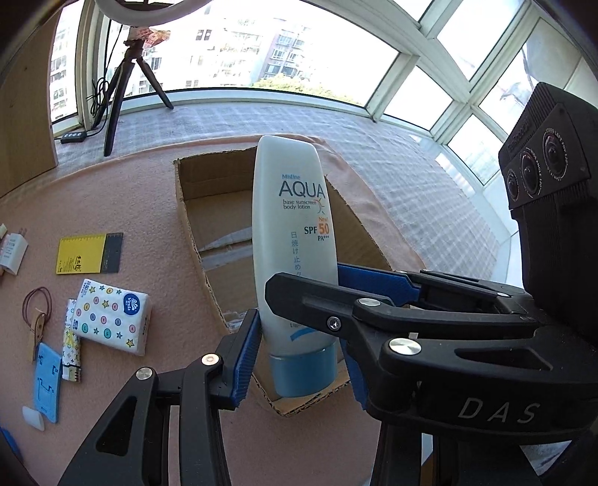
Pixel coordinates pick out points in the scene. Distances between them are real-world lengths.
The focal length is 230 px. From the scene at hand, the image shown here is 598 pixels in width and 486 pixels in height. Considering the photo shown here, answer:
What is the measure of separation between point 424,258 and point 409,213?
0.377ft

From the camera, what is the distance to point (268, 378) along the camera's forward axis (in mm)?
189

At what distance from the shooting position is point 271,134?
0.415 meters

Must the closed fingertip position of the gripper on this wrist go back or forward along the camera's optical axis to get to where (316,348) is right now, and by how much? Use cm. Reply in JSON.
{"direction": "back", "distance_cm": 2.5}

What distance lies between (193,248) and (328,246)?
4.52 inches

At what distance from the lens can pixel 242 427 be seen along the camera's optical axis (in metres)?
0.158

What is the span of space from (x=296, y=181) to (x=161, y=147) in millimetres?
313

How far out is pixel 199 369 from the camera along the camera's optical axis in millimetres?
68

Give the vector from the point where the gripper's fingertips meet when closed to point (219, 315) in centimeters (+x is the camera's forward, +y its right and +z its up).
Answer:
(1.7, -5.5, -0.6)

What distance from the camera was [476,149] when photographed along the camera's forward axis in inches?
39.76

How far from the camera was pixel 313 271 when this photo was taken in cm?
10.9

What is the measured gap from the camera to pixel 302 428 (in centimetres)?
17.3

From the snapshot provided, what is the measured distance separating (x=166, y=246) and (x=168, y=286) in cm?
4.8

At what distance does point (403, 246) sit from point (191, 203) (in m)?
0.335

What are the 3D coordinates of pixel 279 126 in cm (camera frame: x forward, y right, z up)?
(44.8, -4.5, 28.1)

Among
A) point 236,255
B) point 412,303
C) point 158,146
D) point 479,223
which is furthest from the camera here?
point 479,223

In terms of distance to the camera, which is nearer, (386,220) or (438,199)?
(386,220)

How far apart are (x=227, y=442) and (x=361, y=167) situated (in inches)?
20.66

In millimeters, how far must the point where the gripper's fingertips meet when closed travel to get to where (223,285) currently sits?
118

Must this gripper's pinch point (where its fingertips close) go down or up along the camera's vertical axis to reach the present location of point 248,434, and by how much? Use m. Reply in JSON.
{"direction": "down", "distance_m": 0.124}

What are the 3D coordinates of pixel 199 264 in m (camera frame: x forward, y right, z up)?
(0.160, -0.075, -0.007)

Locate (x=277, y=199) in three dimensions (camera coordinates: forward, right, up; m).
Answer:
(0.105, -0.011, 0.026)

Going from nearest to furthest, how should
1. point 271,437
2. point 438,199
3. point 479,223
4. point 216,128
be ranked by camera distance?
1. point 271,437
2. point 216,128
3. point 438,199
4. point 479,223

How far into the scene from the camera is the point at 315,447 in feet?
0.541

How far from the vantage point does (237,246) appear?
0.816ft

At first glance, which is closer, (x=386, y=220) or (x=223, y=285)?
(x=223, y=285)

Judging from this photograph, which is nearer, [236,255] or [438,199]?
[236,255]
